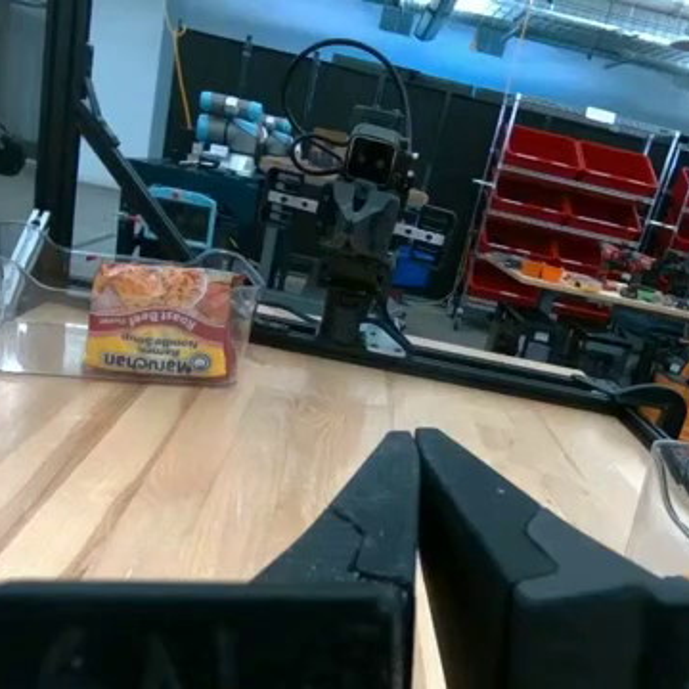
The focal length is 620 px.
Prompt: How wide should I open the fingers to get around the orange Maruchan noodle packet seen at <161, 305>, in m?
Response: 0.122 meters.

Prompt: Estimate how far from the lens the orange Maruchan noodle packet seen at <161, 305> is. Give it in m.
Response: 0.547 meters.

